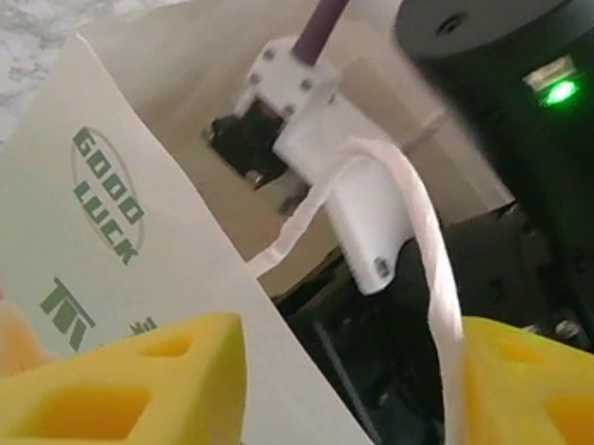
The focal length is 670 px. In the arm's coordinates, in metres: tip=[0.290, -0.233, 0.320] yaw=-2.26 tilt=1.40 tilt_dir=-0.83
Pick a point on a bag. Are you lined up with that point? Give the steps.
Bag: pixel (109, 229)
Going straight down, the gripper lands: below the picture
Offset right in the picture ≈ -0.019 m
Offset up in the picture ≈ 0.065 m
Picture right, in the arm's axes = (cos(yaw), sin(yaw)) = (cos(-2.26), sin(-2.26)) = (-0.636, -0.772)
Picture up, in the arm's axes = (-sin(yaw), cos(yaw)) = (0.772, -0.636)
Move = offset right · picture right + offset up · picture up = -0.019 · (-0.636, -0.772) + 0.065 · (0.772, -0.636) = (0.062, -0.027) m
New position = tip + move = (0.290, -0.233) + (0.062, -0.027) = (0.352, -0.260) m
Distance to move = √(0.062² + (-0.027)²) = 0.068 m
Lined up (within 0.02 m)? 0.068 ≥ 0.02, so no
